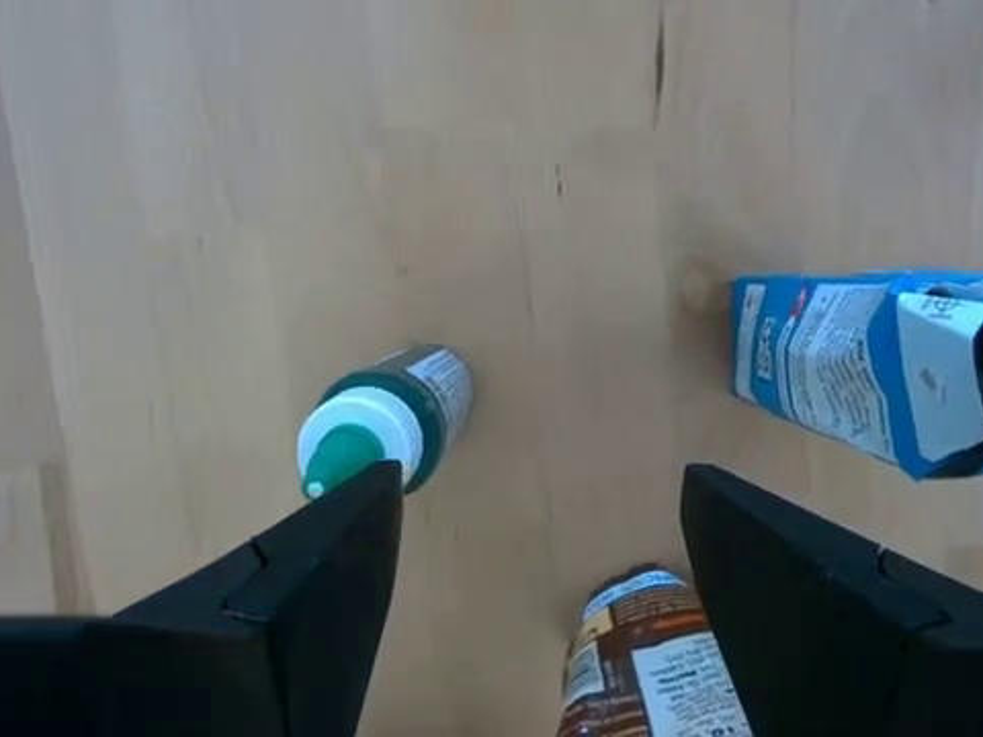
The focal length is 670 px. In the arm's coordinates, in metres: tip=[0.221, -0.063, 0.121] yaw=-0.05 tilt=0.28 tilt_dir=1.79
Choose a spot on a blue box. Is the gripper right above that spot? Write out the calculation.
Blue box: pixel (934, 369)
Going straight down, the gripper lands at: (537, 399)
Gap right in the picture ≈ 0.062 m
Gap up in the picture ≈ 0.020 m
Picture right, in the arm's axes = (cos(yaw), sin(yaw)) = (cos(-0.05), sin(-0.05)) = (0.999, -0.050)
Picture up, in the arm's axes = (-sin(yaw), cos(yaw)) = (0.050, 0.999)
Move = gap right × picture right + gap up × picture up = 0.062 × (0.999, -0.050) + 0.020 × (0.050, 0.999) = (0.063, 0.017) m
New position = tip + move = (0.221, -0.063) + (0.063, 0.017) = (0.284, -0.046) m
Distance to move = √(0.063² + 0.017²) = 0.065 m
Lined up (within 0.02 m)? 0.065 ≥ 0.02, so no
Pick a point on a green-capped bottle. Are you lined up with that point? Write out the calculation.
Green-capped bottle: pixel (381, 418)
Going straight down, the gripper lands at: (537, 399)
Gap right in the picture ≈ -0.035 m
Gap up in the picture ≈ 0.006 m (as if seen from straight overhead; perspective puts the point's pixel below the landing spot)
Picture right, in the arm's axes = (cos(yaw), sin(yaw)) = (cos(-0.05), sin(-0.05)) = (0.999, -0.050)
Picture up, in the arm's axes = (-sin(yaw), cos(yaw)) = (0.050, 0.999)
Move = gap right × picture right + gap up × picture up = -0.035 × (0.999, -0.050) + 0.006 × (0.050, 0.999) = (-0.035, 0.008) m
New position = tip + move = (0.221, -0.063) + (-0.035, 0.008) = (0.186, -0.055) m
Distance to move = √((-0.035)² + 0.008²) = 0.036 m
Lined up (within 0.02 m)? 0.036 ≥ 0.02, so no
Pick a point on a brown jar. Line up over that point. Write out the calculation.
Brown jar: pixel (648, 656)
Going straight down, the gripper lands at: (537, 399)
Gap right in the picture ≈ 0.033 m
Gap up in the picture ≈ -0.072 m
Picture right, in the arm's axes = (cos(yaw), sin(yaw)) = (cos(-0.05), sin(-0.05)) = (0.999, -0.050)
Picture up, in the arm's axes = (-sin(yaw), cos(yaw)) = (0.050, 0.999)
Move = gap right × picture right + gap up × picture up = 0.033 × (0.999, -0.050) + (-0.072) × (0.050, 0.999) = (0.029, -0.074) m
New position = tip + move = (0.221, -0.063) + (0.029, -0.074) = (0.250, -0.137) m
Distance to move = √(0.029² + (-0.074)²) = 0.079 m
Lined up before moving (within 0.02 m)? 0.079 ≥ 0.02, so no
